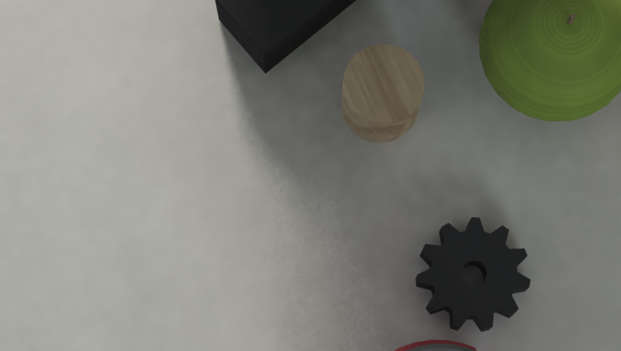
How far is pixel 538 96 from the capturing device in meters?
0.740

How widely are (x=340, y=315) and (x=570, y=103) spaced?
0.155 meters

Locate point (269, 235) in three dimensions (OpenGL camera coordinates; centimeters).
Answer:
(-2.0, -3.0, -78.1)

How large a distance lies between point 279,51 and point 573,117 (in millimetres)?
150

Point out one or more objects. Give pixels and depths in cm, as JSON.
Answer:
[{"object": "cylinder", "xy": [381, 93], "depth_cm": 75.0}]

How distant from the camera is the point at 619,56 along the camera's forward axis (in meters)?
0.737

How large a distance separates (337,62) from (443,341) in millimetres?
185

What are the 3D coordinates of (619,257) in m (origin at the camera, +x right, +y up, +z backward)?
(0.156, -0.041, -0.779)

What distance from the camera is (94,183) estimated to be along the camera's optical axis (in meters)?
0.786

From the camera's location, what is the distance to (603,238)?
78.1 cm

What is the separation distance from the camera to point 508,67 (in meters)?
0.741

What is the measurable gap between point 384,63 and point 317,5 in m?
0.047

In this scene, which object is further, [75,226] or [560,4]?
[75,226]

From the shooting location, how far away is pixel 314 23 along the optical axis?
2.566 feet

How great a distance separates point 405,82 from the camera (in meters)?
0.751

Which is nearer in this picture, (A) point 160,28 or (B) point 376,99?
(B) point 376,99

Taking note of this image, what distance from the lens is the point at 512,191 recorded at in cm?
78.6
